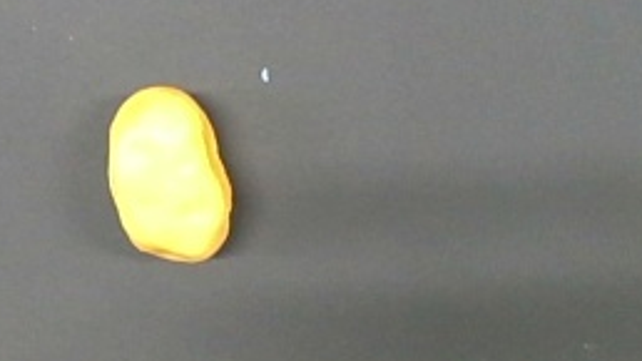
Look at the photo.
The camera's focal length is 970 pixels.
Input: Can you tell whether the potato is broader than 0.03 m?
Output: Yep
Input: I need the length of the potato. Round it.
Output: Roughly 0.09 m
Input: How far away from the viewer does the potato sit? Round it.
Output: Roughly 0.48 m
